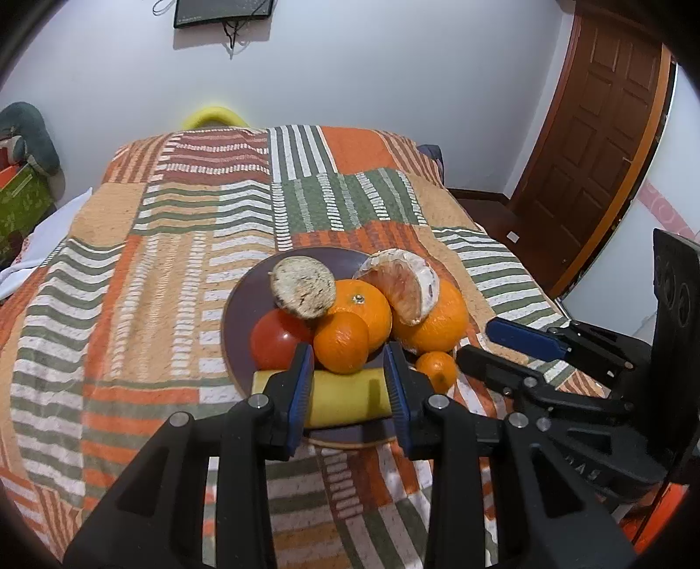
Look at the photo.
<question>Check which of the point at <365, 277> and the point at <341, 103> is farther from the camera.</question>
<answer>The point at <341, 103>.</answer>
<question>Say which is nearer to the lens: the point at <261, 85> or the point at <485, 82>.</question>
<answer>The point at <261, 85>.</answer>
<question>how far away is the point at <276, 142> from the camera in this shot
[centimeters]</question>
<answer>44.4 centimetres.</answer>
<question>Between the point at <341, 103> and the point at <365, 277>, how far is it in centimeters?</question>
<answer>118.9 centimetres.</answer>
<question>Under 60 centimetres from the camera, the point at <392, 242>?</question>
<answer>Yes.</answer>
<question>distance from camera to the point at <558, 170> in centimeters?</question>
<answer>135.6 centimetres.</answer>
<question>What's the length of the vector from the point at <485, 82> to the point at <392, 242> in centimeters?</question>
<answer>158.3 centimetres.</answer>
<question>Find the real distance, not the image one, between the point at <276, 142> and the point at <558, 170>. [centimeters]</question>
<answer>192.6 centimetres.</answer>
